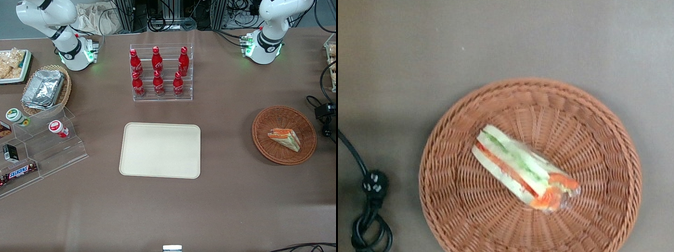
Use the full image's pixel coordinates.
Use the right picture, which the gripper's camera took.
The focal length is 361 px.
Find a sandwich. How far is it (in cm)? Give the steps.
Position in the image: (524, 170)
Endpoints: (510, 189), (535, 153)
Size in pixels = √((535 - 510)² + (189 - 153)²) = 44 px
Physical size ≈ 5.3 cm
Distance from the camera = focal length · physical size / size in pixels = 361 · 5.3 / 44 = 43.5 cm
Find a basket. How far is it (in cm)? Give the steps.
Position in the image: (447, 205)
Endpoints: (419, 183), (641, 183)
Size in pixels = 641 - 419 = 222 px
Physical size ≈ 29.3 cm
Distance from the camera = focal length · physical size / size in pixels = 361 · 29.3 / 222 = 47.6 cm
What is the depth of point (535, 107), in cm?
49.2
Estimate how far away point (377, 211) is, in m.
0.543
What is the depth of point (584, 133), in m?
0.501
